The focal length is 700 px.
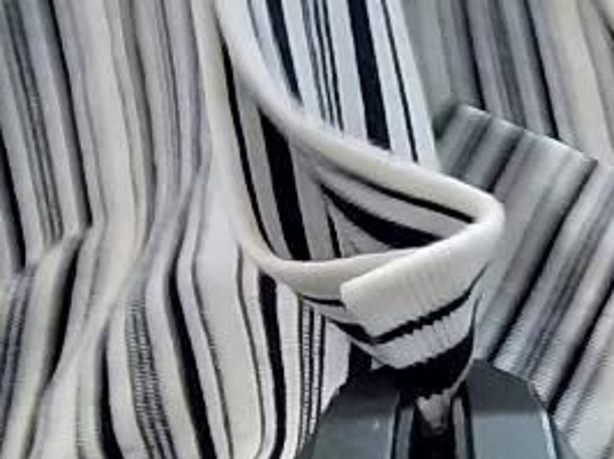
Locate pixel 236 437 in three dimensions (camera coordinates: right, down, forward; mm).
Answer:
(-14, 40, 136)

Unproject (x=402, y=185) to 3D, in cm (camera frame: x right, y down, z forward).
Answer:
(1.1, -0.5, 8.2)

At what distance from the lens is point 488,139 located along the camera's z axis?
0.500 feet

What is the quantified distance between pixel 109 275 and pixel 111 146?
32 millimetres

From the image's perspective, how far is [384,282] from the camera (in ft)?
0.24

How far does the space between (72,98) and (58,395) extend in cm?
7.3

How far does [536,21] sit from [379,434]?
12.9 cm

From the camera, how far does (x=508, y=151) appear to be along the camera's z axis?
0.491ft

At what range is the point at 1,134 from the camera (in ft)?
0.61

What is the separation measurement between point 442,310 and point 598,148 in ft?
0.31

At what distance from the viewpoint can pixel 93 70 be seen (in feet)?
0.61

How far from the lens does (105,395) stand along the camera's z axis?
14.6cm

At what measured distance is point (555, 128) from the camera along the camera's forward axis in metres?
0.15

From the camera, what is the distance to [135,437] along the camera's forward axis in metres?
0.14

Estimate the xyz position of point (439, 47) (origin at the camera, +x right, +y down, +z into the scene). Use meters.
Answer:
(0.031, -0.042, 0.168)

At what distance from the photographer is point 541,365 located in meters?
0.13

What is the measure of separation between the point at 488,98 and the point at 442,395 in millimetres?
99
